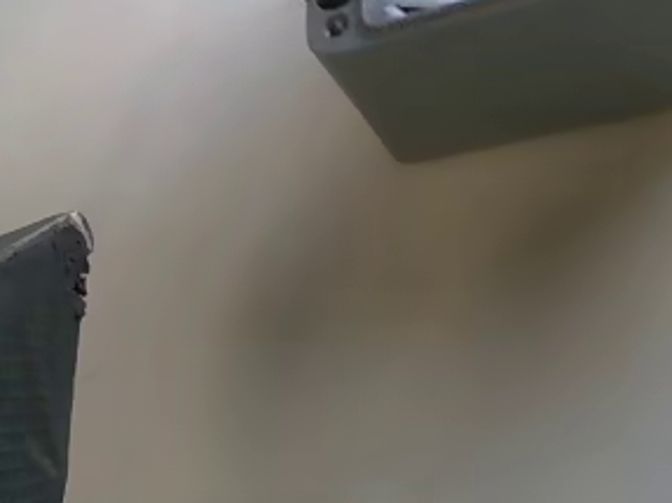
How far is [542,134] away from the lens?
0.575 ft

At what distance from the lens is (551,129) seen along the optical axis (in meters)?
0.174

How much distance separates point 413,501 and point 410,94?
68mm

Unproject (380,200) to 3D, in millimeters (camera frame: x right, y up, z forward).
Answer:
(9, 10, 180)

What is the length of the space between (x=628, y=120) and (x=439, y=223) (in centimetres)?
4.1

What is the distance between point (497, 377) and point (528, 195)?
0.035m

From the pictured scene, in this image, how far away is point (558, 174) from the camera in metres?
0.171

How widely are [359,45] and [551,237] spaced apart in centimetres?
5.1

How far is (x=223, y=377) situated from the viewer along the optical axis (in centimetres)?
17.4

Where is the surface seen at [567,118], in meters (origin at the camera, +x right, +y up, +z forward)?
(0.043, 0.025, 0.170)

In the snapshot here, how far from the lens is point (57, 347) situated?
9.5cm

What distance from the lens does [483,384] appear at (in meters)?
0.159

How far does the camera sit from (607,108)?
168 mm

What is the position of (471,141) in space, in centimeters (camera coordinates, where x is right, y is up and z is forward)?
(2.6, 2.1, 17.5)

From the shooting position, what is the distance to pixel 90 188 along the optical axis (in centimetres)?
20.3

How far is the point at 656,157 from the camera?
167mm
